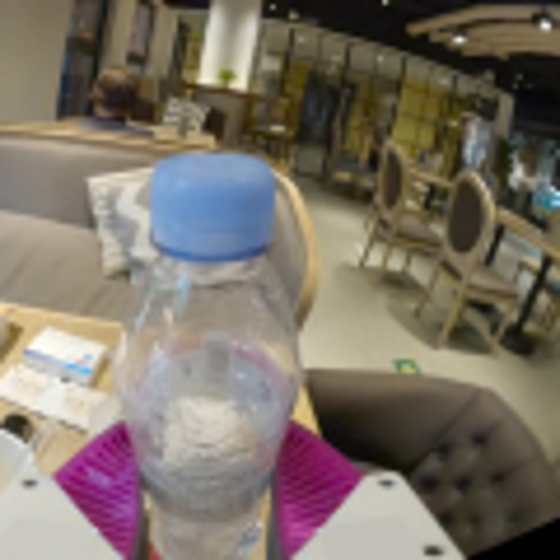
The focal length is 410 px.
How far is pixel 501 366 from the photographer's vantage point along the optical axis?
2252 mm

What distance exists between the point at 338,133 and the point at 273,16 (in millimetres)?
1958

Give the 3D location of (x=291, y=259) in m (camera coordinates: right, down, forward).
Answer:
(0.034, -0.059, 1.151)

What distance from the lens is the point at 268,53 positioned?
5.30 metres

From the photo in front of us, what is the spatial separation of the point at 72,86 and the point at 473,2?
452.0cm

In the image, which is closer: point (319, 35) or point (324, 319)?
point (324, 319)

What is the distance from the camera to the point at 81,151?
4.182 feet

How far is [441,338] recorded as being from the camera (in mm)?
2269

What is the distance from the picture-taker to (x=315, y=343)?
204.7 cm

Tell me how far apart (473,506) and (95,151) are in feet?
4.92

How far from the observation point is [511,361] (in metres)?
2.33

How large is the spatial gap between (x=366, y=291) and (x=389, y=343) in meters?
0.64

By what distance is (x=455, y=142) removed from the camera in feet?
19.50

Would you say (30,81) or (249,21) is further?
(249,21)

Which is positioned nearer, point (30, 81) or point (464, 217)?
point (464, 217)

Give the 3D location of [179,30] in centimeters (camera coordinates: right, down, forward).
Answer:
(-138.6, -377.5, 519.4)

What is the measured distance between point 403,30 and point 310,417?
6.12 m

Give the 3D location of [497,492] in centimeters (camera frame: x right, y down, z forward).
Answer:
(39.3, 36.5, 55.2)

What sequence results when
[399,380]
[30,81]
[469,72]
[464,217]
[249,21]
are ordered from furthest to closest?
[469,72], [249,21], [30,81], [464,217], [399,380]

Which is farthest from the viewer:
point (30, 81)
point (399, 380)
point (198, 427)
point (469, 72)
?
point (469, 72)

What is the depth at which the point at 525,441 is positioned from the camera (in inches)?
22.90

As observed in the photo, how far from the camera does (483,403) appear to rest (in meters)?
0.70

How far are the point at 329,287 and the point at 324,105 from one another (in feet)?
13.10
